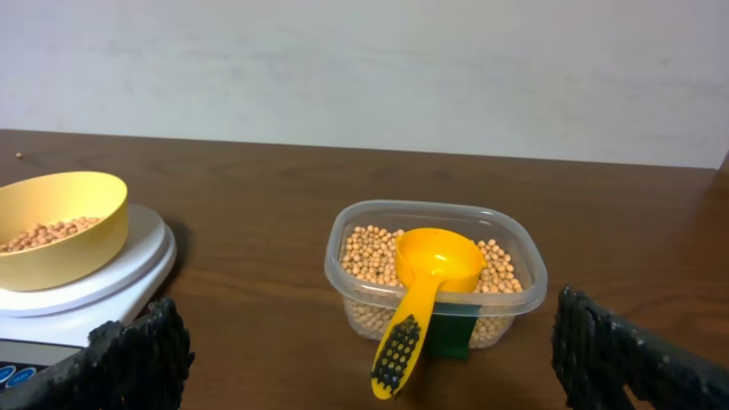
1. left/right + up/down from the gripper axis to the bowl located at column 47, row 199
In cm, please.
To line the gripper up with the bowl located at column 47, row 199 in its own frame, it should move 28.2 cm left and 6.2 cm down.
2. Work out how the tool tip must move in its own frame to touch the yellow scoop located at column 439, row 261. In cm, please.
The hand-frame displacement from the fingertips to the yellow scoop located at column 439, row 261 is 6.0 cm right, 9.0 cm down and 17.3 cm forward.
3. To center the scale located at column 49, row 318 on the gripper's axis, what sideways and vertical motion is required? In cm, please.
To center the scale located at column 49, row 318 on the tool axis, the gripper moves 23.1 cm left and 11.9 cm down.
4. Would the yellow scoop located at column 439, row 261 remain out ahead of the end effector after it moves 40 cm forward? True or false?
False
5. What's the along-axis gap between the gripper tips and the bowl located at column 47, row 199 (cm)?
The forward distance from the fingertips along the tool axis to the bowl located at column 47, row 199 is 22.5 cm.
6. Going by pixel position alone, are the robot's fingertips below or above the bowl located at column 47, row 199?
The robot's fingertips appear below the bowl located at column 47, row 199 in the picture.
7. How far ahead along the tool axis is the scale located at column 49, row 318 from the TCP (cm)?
The along-axis distance from the fingertips to the scale located at column 49, row 318 works out to 13.7 cm.
